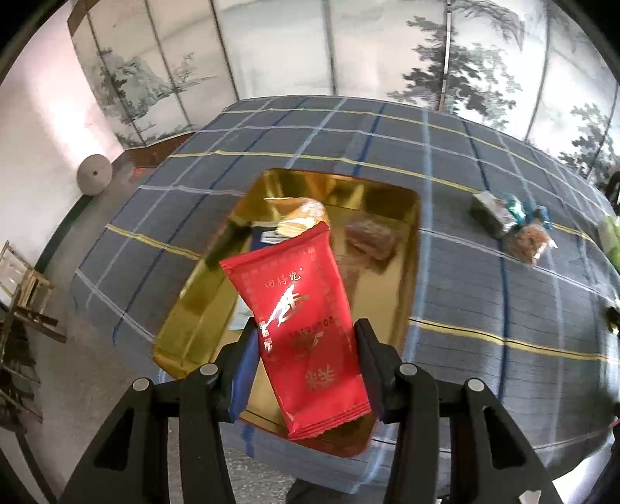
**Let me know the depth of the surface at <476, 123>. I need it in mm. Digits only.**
419

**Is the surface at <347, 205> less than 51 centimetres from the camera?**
yes

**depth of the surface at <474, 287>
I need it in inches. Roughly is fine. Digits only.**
8

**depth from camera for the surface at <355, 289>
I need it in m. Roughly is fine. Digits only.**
0.22

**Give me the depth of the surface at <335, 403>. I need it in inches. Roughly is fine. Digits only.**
4

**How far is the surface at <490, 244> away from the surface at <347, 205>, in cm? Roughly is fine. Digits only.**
18

